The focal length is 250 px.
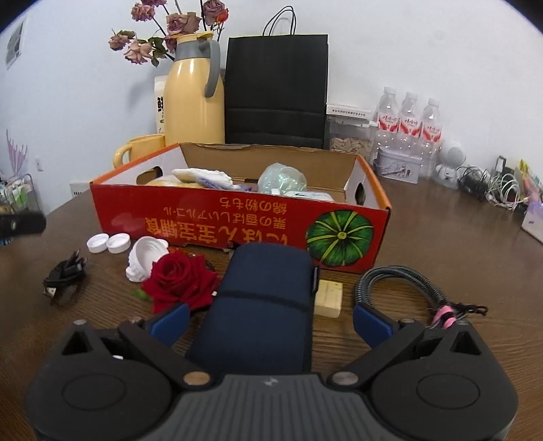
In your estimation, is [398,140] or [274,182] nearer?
[274,182]

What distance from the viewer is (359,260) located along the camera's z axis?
225 mm

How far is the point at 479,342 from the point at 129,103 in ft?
3.45

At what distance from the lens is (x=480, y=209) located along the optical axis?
441mm

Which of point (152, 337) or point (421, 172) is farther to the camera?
point (421, 172)

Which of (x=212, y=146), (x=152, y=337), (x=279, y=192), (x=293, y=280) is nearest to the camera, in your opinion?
(x=152, y=337)

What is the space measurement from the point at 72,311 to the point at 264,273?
18.2cm

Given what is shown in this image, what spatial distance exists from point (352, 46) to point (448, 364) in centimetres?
73.2

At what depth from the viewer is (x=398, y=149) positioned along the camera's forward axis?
0.56 metres

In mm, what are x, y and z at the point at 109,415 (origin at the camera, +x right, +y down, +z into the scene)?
(-35, 36, 36)

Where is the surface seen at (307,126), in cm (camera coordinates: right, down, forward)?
(8.4, -27.8, 54.5)

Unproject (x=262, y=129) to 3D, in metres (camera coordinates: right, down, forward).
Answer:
(-0.024, -0.284, 0.577)

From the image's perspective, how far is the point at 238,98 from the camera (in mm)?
552

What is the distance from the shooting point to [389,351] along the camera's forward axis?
66 millimetres

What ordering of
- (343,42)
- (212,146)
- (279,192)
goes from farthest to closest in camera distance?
(343,42)
(212,146)
(279,192)

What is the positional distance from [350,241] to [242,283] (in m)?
0.10

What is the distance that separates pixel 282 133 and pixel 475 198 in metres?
0.54

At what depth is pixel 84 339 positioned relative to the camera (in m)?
0.07

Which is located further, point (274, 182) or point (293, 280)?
point (274, 182)

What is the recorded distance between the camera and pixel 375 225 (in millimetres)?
202

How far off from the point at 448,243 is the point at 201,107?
0.51 metres

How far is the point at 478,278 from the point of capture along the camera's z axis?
0.23 m

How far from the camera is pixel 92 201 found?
382 mm
